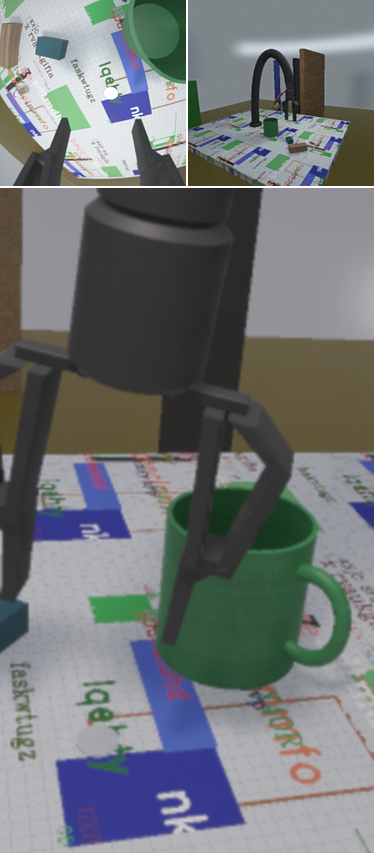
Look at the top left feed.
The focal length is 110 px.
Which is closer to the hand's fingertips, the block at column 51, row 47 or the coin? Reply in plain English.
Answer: Relative to the fingertips, the closer of the block at column 51, row 47 and the coin is the coin.
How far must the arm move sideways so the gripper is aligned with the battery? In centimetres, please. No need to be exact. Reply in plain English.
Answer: Seen from the wrist camera, the battery is offset from the fingertips by 17 centimeters left.
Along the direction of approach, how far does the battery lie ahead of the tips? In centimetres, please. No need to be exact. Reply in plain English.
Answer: Along the gripper's pointing direction, the battery lies ahead of the fingertips by 9 centimeters.
